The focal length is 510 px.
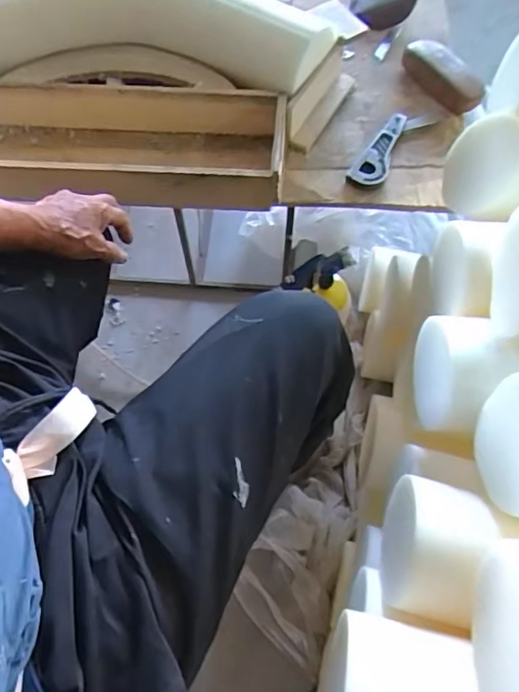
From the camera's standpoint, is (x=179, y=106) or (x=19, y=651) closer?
(x=19, y=651)

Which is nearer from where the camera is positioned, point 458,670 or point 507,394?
point 458,670

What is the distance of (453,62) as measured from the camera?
81.6cm

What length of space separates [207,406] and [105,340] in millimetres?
712

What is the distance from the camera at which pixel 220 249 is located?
1184 millimetres

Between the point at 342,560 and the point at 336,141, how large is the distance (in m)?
0.658

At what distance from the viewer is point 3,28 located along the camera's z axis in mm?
757

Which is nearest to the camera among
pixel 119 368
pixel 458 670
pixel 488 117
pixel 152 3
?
pixel 458 670

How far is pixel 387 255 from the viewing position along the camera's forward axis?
1.020 meters

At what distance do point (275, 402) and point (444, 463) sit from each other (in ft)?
1.080

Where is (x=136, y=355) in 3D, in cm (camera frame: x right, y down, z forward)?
(-25.7, 1.9, 107.3)

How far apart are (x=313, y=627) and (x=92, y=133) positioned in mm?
855

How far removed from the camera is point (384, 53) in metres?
0.911

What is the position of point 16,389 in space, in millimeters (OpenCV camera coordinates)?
(-206, 37, 435)

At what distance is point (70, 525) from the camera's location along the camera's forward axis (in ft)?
1.171

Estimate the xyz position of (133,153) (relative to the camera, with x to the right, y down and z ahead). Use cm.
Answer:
(-19.9, -30.4, 81.2)

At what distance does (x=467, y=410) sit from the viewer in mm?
548

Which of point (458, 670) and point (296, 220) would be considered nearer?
point (458, 670)

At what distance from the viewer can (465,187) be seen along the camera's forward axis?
2.257 ft

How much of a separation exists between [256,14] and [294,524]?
30.76 inches

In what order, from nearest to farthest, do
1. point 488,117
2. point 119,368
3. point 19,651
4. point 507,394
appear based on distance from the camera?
point 19,651, point 507,394, point 488,117, point 119,368

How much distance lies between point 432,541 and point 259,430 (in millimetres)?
192

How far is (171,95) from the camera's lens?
2.507 ft
